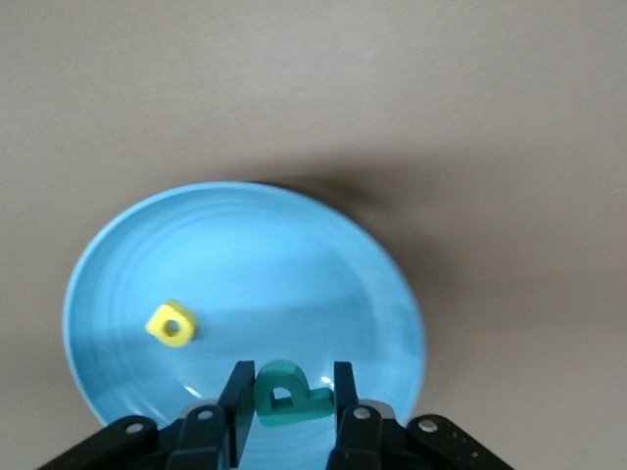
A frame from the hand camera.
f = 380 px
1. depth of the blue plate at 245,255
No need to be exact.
212 millimetres.
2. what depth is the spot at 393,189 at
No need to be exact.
203 millimetres.
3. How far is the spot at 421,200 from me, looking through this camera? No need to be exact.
204 millimetres.
